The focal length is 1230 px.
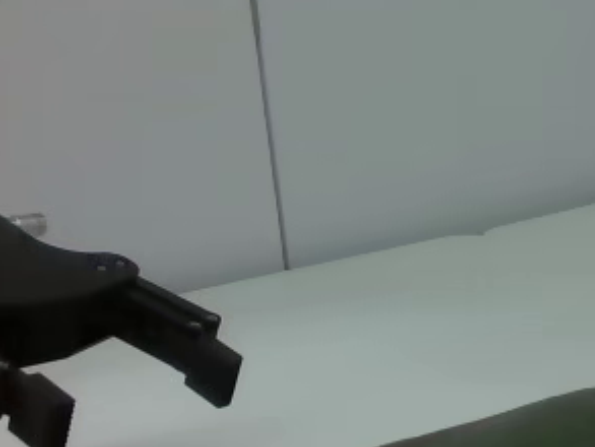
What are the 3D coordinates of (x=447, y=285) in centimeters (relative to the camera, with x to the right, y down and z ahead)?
(10.4, 4.3, 84.8)

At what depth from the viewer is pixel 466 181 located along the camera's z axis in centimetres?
103.0

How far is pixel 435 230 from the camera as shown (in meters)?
1.020

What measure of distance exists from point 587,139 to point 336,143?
24.8 cm

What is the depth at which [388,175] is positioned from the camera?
0.999 metres

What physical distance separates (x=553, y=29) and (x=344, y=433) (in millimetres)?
564

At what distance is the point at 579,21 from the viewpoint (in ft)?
3.473

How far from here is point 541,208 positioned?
3.487 ft

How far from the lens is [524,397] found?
2.001 ft

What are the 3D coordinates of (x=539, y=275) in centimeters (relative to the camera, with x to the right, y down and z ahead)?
(16.9, 3.6, 84.8)

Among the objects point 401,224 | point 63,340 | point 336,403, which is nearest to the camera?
point 63,340

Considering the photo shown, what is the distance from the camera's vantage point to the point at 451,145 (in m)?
1.020

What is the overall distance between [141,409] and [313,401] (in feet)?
0.313

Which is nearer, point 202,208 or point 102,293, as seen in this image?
point 102,293

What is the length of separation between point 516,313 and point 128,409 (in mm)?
245

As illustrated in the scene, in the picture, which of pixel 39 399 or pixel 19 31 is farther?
pixel 19 31

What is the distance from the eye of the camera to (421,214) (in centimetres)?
101.6

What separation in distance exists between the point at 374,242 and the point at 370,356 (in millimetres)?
294

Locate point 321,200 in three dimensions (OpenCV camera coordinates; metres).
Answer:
(0.019, -0.019, 0.978)

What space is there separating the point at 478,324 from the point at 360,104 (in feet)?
0.945

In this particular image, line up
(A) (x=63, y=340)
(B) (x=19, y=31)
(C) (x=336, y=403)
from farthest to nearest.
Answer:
(B) (x=19, y=31) → (C) (x=336, y=403) → (A) (x=63, y=340)

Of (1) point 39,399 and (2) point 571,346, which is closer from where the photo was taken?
(1) point 39,399

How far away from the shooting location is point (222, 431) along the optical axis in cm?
61.9
